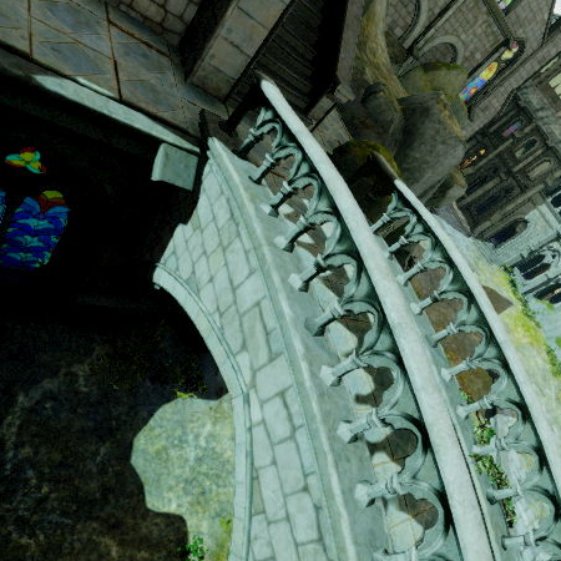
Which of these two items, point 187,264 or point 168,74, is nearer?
point 187,264

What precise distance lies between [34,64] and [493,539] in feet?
29.6

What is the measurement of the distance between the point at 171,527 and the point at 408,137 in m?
12.9

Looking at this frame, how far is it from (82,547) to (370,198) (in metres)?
9.32

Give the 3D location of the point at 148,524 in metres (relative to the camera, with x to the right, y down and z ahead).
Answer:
(-2.96, 5.53, 8.78)

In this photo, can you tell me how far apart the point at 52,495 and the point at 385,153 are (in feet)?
36.6

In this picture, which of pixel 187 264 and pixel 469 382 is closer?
pixel 187 264

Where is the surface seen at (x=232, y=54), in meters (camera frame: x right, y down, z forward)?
(-0.80, -3.95, 7.68)

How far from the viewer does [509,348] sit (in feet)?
19.1

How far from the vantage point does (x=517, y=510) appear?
16394mm

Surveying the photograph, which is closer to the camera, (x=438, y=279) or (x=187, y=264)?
(x=187, y=264)

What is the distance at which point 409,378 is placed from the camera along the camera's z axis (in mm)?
3783

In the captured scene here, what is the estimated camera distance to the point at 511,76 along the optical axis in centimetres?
3061

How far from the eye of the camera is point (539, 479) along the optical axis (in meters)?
5.24

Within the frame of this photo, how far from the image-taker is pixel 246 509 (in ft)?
16.1

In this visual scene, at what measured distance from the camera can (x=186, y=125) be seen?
7.08m

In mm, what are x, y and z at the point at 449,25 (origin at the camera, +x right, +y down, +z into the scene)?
(10752, -15883, 26166)

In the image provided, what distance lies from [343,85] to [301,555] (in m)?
8.70

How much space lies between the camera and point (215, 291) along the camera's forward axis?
639cm

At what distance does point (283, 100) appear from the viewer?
637 cm

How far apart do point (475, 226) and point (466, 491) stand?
3891 cm

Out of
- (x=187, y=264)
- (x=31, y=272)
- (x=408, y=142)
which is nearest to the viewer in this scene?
(x=187, y=264)

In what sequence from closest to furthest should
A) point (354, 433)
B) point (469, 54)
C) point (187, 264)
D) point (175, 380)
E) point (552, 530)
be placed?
1. point (354, 433)
2. point (552, 530)
3. point (187, 264)
4. point (175, 380)
5. point (469, 54)
